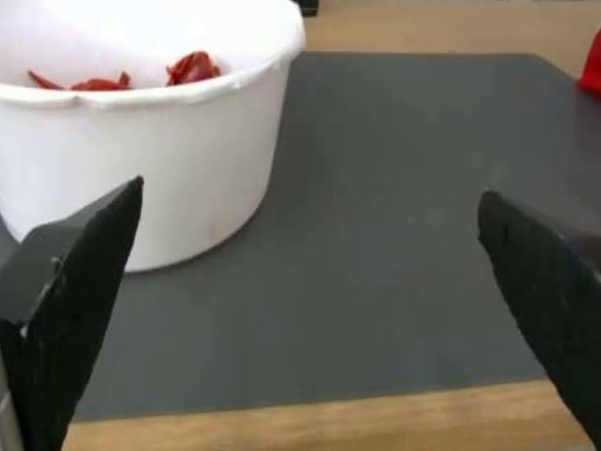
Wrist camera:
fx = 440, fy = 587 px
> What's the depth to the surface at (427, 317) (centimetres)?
It's roughly 25 cm from the lens.
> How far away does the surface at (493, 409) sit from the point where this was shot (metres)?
I'd estimate 0.22 m.
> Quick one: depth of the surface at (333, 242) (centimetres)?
29 cm or so.
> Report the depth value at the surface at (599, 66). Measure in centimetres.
49 cm.
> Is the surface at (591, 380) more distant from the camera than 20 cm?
no
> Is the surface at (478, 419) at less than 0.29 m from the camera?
yes
